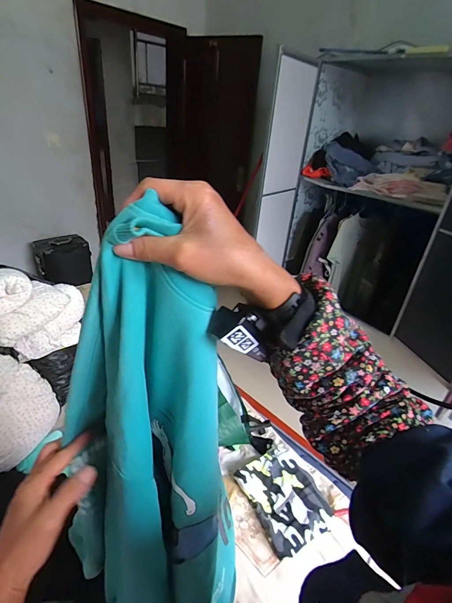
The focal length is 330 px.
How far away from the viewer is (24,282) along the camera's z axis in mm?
837

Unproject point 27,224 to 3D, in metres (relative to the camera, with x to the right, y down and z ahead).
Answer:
(-1.383, -0.540, 2.285)

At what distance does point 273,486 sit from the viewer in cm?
91.2

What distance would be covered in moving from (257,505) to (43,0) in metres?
2.719

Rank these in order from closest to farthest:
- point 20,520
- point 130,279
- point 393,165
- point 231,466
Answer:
point 130,279, point 20,520, point 231,466, point 393,165

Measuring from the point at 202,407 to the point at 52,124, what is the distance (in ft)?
8.074

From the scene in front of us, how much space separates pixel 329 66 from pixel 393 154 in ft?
1.730

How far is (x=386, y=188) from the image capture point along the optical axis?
1.557 meters

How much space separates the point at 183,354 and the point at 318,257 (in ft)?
5.533

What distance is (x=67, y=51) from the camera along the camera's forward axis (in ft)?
6.613

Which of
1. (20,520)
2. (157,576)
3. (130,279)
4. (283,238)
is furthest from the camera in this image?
(283,238)

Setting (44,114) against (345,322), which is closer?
(345,322)

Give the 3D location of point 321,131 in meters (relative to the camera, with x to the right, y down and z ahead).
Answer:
(0.518, -0.925, 1.778)

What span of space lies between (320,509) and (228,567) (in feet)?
1.394

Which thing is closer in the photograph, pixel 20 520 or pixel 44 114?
pixel 20 520

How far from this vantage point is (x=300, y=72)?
1460 mm

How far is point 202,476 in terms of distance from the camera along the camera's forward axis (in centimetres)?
36.3

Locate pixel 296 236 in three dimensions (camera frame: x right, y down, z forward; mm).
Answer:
(422, -393, 1965)

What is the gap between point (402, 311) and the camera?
6.166ft

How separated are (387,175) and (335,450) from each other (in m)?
1.580

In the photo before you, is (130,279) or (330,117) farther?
(330,117)

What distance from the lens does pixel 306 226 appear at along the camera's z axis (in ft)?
6.255

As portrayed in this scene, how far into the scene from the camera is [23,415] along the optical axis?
798mm
